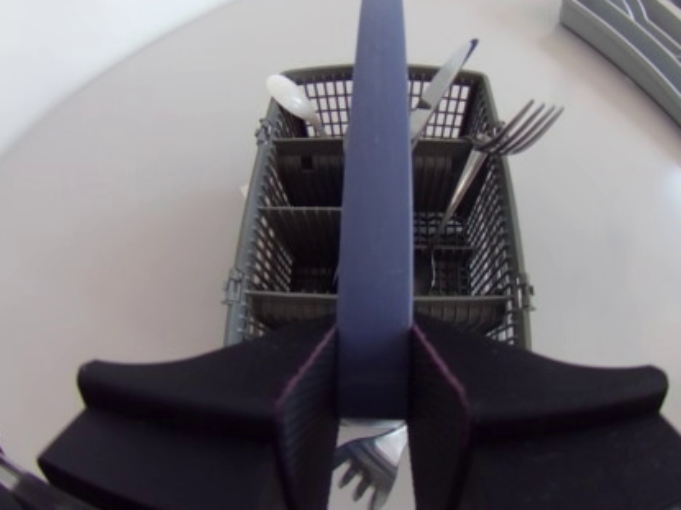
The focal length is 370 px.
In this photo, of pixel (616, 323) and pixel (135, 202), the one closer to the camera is pixel (616, 323).
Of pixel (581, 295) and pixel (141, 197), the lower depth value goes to pixel (581, 295).
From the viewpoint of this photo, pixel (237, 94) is 400 millimeters away.
